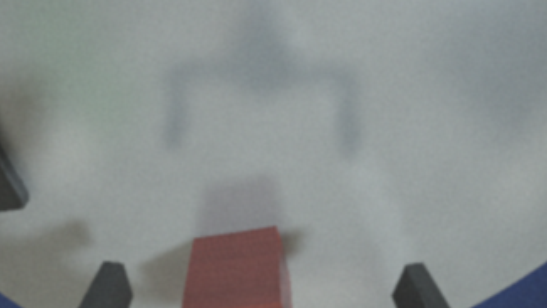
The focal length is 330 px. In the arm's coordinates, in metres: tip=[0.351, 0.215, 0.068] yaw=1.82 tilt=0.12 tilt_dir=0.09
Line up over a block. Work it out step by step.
Block: at (240, 290)
Spot straight below the gripper: (265, 197)
Offset right in the picture ≈ -0.011 m
Offset up in the picture ≈ -0.023 m
Picture right, in the arm's axes = (cos(yaw), sin(yaw)) = (cos(1.82), sin(1.82)) = (-0.247, 0.969)
Picture up, in the arm's axes = (-sin(yaw), cos(yaw)) = (-0.969, -0.247)
Move = offset right · picture right + offset up · picture up = -0.011 · (-0.247, 0.969) + (-0.023) · (-0.969, -0.247) = (0.025, -0.005) m
Goal = tip + move = (0.351, 0.215) + (0.025, -0.005) = (0.376, 0.210) m
Length of the move = √(0.025² + (-0.005)²) = 0.025 m
Lined up before moving (within 0.02 m)? 0.025 ≥ 0.02, so no
